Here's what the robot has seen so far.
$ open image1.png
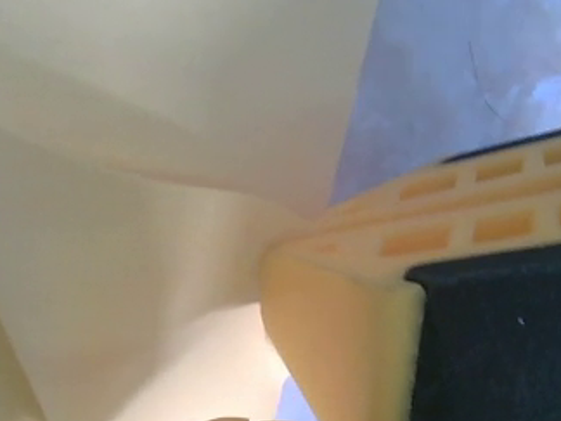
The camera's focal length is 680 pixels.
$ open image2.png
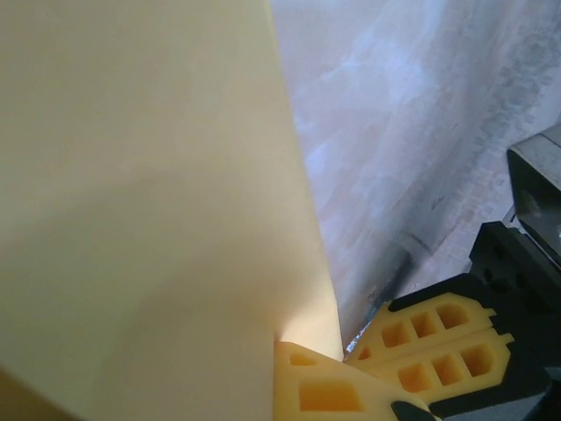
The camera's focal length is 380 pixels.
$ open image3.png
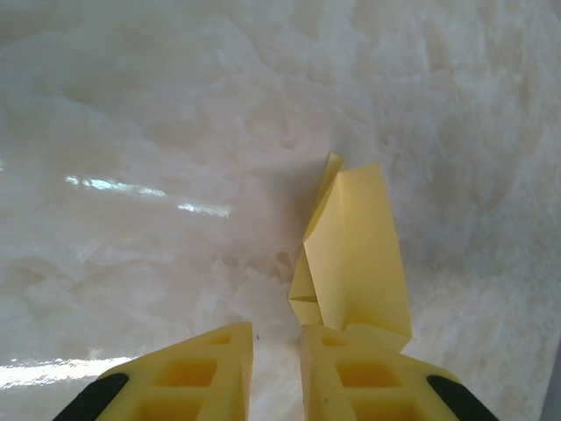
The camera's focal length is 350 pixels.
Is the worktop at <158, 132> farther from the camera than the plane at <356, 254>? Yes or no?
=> No
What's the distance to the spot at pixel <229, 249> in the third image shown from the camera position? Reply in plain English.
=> The spot at pixel <229, 249> in the third image shown appears at a camera distance of 7.8 inches.
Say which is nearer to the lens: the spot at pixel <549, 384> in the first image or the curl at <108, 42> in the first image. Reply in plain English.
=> Between the spot at pixel <549, 384> in the first image and the curl at <108, 42> in the first image, the one that comes first in depth is the spot at pixel <549, 384> in the first image.
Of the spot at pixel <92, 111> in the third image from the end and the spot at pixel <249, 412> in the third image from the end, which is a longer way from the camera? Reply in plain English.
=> Of the spot at pixel <92, 111> in the third image from the end and the spot at pixel <249, 412> in the third image from the end, the one sitting further away is the spot at pixel <249, 412> in the third image from the end.
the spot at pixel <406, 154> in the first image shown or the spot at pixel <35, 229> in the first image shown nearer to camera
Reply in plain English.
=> Weighing the spot at pixel <406, 154> in the first image shown against the spot at pixel <35, 229> in the first image shown for camera distance, the nearer is the spot at pixel <35, 229> in the first image shown.
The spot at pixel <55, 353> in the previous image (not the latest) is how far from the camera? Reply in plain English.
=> Looking through the camera, the spot at pixel <55, 353> in the previous image (not the latest) is about 1.6 inches away.
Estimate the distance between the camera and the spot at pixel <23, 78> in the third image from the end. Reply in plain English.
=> The estimated depth of the spot at pixel <23, 78> in the third image from the end from the camera is 3.5 inches.
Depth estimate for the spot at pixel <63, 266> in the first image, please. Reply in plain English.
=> From where the picture was taken, the spot at pixel <63, 266> in the first image is about 3.9 inches away.
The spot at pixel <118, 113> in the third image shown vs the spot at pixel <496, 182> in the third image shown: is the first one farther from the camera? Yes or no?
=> No
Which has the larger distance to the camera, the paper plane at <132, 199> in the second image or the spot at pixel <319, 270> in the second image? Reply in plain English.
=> Of the paper plane at <132, 199> in the second image and the spot at pixel <319, 270> in the second image, the one farther from the camera is the spot at pixel <319, 270> in the second image.
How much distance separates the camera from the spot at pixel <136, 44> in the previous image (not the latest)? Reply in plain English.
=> The camera is separated from the spot at pixel <136, 44> in the previous image (not the latest) by 1.5 inches.
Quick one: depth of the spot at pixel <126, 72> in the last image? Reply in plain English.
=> Relative to the camera, the spot at pixel <126, 72> in the last image sits at a depth of 6.1 inches.
